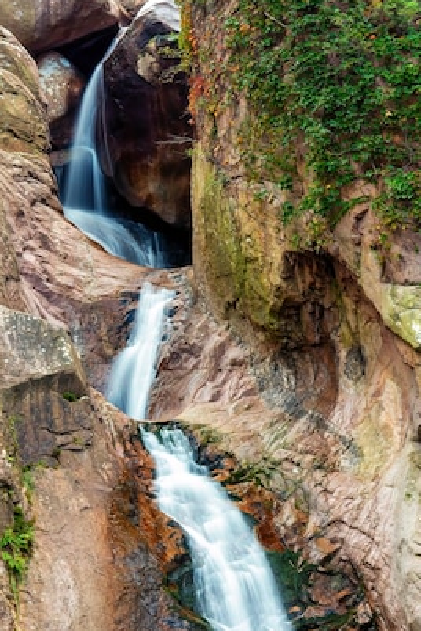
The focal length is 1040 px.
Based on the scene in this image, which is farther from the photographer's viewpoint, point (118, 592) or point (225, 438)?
point (225, 438)

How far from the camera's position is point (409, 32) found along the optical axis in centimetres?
1381

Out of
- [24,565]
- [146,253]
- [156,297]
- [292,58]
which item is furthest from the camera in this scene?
[146,253]

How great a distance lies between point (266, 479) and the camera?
1410 centimetres

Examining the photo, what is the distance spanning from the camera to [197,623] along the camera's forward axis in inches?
465

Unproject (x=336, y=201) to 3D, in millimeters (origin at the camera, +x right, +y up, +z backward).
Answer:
(1661, 1496, -13859)

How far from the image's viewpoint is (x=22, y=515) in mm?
11665

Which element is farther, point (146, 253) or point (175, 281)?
point (146, 253)

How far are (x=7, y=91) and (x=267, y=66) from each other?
766cm

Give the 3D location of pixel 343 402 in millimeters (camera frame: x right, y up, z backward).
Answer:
(1824, -1202, -14391)

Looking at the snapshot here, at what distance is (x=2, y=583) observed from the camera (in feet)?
35.4

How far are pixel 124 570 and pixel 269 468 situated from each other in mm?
3106

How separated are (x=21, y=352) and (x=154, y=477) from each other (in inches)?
103

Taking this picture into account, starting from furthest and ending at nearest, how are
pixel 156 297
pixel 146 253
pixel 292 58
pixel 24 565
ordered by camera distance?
pixel 146 253 → pixel 156 297 → pixel 292 58 → pixel 24 565

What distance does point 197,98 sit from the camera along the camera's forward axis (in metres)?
17.8

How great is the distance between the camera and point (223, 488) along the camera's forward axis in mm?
14011

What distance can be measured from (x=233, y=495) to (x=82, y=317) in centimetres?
574

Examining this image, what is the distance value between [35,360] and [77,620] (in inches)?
127

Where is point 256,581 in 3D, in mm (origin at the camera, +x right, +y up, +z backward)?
(563, -3228, -12558)

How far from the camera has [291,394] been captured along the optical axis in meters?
15.5

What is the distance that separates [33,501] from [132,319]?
707cm

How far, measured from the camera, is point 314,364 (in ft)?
50.4

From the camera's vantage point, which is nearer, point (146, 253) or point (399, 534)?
point (399, 534)
